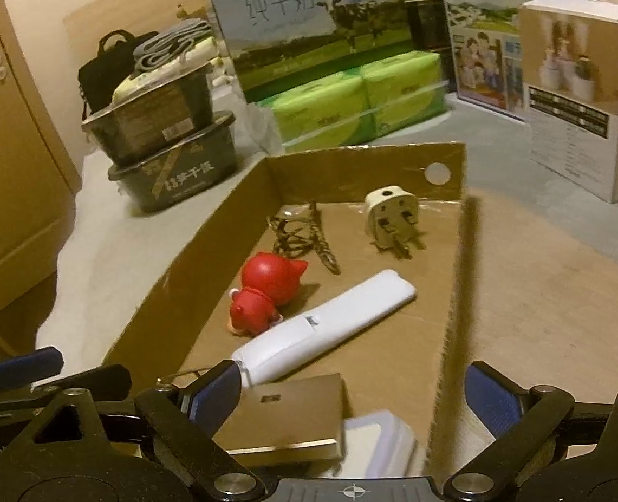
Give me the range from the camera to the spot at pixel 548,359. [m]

0.22m.

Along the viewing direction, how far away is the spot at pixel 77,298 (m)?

0.46m.

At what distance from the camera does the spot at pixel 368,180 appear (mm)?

401mm.

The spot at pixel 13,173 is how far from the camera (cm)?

137cm.

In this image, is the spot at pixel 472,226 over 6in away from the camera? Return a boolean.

True

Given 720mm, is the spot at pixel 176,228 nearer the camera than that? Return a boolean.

True

